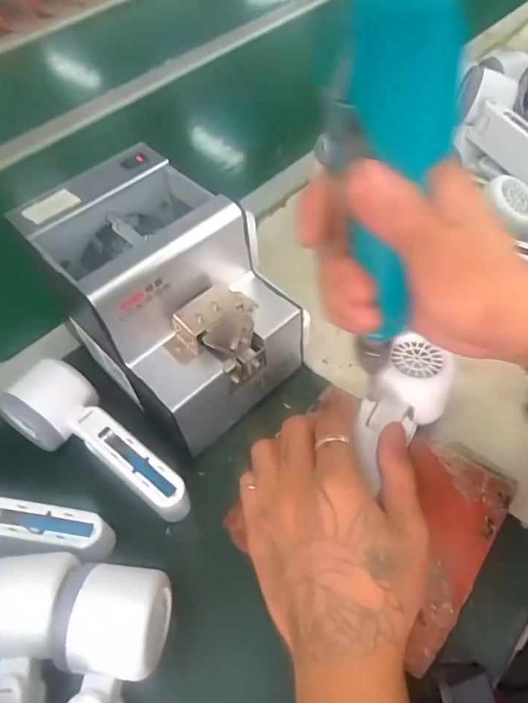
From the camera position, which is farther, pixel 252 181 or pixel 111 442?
pixel 252 181

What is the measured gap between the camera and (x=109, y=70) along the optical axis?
3.932 feet

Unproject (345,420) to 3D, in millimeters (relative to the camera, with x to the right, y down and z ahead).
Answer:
(50, 42, 311)

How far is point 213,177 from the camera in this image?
1047 mm

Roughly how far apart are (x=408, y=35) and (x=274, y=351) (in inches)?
10.68

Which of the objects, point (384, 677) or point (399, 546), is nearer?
point (384, 677)

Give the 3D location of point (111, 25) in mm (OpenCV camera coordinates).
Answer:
(-335, -722, 1122)

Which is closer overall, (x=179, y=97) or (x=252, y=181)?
(x=179, y=97)

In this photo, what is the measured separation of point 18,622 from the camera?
11.59 inches

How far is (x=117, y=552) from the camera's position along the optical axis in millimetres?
359

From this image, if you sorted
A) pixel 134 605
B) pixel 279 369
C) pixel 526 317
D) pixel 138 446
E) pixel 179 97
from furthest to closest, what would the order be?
pixel 179 97
pixel 279 369
pixel 138 446
pixel 134 605
pixel 526 317

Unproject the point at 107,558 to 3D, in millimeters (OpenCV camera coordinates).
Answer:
(-106, 141, 354)

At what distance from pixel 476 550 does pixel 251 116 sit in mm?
894

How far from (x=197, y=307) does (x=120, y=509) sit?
157 mm

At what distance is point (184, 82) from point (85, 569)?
78.7 cm

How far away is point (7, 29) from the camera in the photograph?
92.0 centimetres

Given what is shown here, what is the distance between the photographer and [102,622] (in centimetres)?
29.8

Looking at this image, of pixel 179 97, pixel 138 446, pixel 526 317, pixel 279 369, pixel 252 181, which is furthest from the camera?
pixel 252 181

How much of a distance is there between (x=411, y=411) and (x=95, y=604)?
0.752 feet

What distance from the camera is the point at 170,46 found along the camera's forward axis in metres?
1.20

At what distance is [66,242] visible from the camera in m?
0.37

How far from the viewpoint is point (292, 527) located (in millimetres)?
276

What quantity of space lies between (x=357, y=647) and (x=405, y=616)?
0.03m
